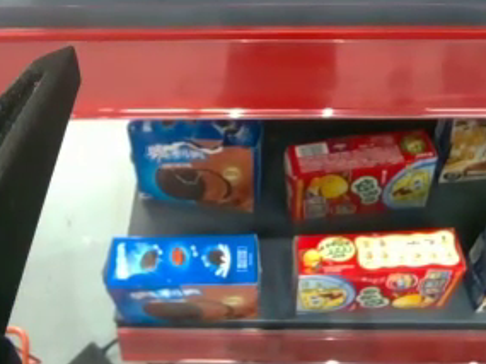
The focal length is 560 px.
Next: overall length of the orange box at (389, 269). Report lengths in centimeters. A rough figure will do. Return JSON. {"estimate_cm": 14}
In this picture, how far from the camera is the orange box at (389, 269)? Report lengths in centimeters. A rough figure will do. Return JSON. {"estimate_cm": 46}
